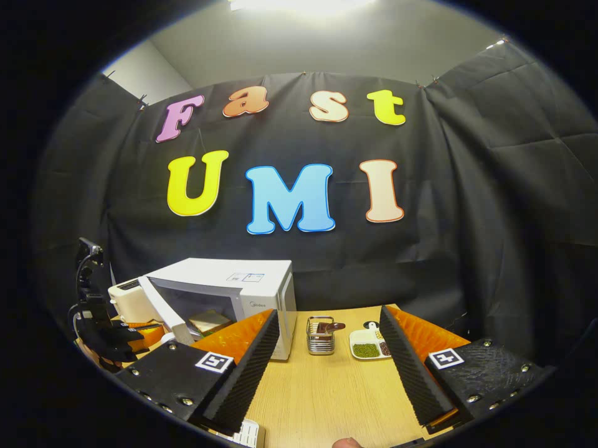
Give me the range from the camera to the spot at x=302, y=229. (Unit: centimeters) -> 78 centimetres.
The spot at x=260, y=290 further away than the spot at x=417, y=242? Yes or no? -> No.
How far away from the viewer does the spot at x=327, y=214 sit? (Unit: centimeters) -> 78 centimetres.
